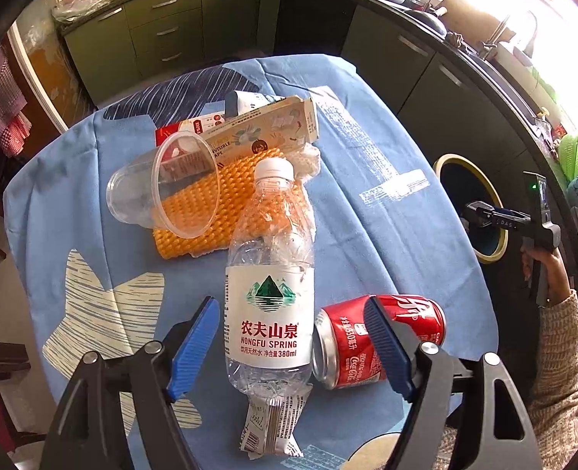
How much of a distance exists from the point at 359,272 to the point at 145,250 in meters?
0.21

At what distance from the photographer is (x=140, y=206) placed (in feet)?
0.46

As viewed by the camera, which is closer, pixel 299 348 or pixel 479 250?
pixel 299 348

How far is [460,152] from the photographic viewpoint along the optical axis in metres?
0.59

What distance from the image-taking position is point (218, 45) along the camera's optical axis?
121.1cm

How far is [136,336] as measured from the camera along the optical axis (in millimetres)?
172

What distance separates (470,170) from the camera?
1.292 ft

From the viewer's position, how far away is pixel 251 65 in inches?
11.11

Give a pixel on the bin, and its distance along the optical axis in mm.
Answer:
(466, 170), 397 mm

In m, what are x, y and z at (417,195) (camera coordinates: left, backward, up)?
(-0.164, -0.267, 0.052)

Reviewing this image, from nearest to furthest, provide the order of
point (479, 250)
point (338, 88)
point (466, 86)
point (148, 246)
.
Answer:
1. point (148, 246)
2. point (338, 88)
3. point (479, 250)
4. point (466, 86)

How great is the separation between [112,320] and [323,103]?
369 millimetres

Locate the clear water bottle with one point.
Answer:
[270,293]

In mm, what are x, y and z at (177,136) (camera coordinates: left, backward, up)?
(75, -138, 67)

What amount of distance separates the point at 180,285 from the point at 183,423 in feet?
0.44

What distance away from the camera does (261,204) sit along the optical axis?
16.9 centimetres

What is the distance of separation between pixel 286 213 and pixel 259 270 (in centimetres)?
4.4

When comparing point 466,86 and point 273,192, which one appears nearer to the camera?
point 273,192

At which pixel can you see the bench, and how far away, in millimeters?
(370, 204), 250 millimeters

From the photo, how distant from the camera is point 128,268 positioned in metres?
0.19
